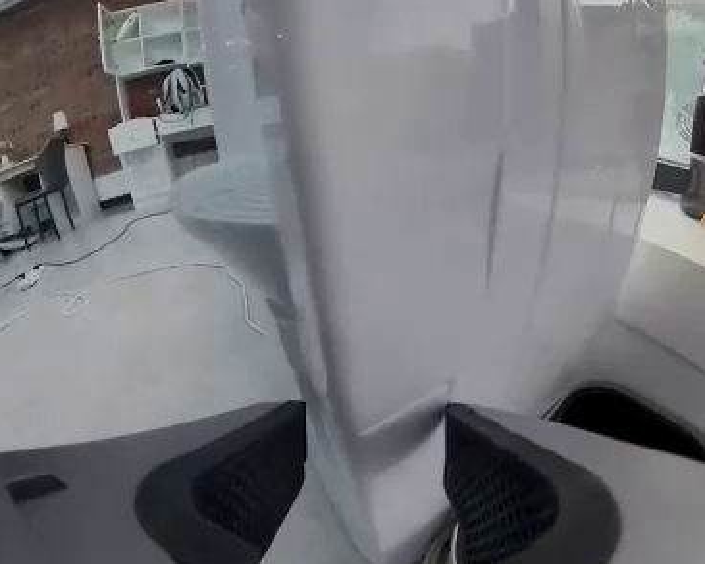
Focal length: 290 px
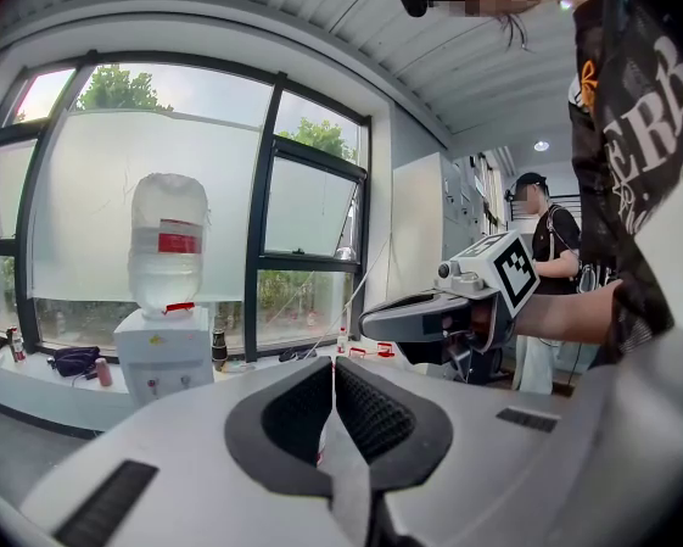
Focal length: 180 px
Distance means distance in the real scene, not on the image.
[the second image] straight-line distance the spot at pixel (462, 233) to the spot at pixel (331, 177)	3.6 feet
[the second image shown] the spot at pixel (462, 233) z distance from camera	4.0 feet
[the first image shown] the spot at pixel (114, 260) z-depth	4.3 feet
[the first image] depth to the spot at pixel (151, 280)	3.6 feet
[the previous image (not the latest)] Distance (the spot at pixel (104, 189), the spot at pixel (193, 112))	4.8 feet
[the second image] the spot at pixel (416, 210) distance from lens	3.9 feet
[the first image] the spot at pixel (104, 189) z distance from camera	8.4 feet
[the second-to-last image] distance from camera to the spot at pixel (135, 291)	3.3 feet
